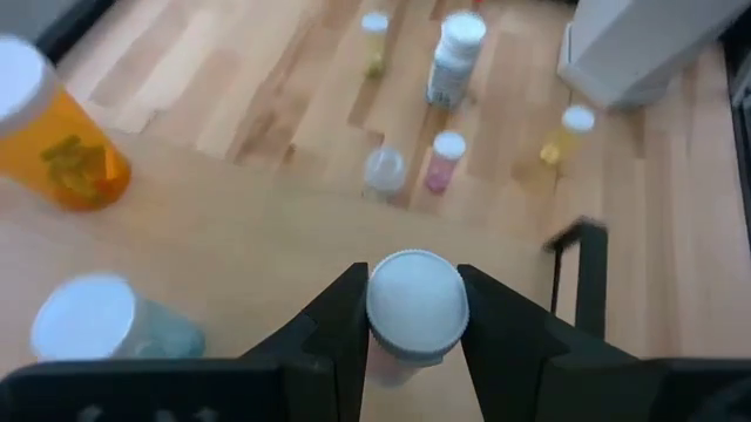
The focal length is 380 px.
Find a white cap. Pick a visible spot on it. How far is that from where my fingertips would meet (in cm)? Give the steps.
Where the fingertips would meet: at (414, 280), depth: about 11.0 cm
White cap: at (415, 303), depth: about 8.7 cm
Forward = object depth - fingertip depth = 8.7 - 11.0 = -2.3 cm
Right of the fingertips: about -0.2 cm
Down from the fingertips: about 0.1 cm
Total distance = sqrt(forward^2 + right^2 + down^2) = sqrt((-2.3)^2 + (-0.2)^2 + 0.1^2) = 2.3 cm
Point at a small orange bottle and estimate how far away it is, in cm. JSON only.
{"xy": [61, 158], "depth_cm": 15.3}
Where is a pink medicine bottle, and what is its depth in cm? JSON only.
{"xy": [450, 145], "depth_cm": 30.9}
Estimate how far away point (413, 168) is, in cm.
37.0
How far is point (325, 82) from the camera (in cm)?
41.1
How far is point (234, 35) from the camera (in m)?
0.43
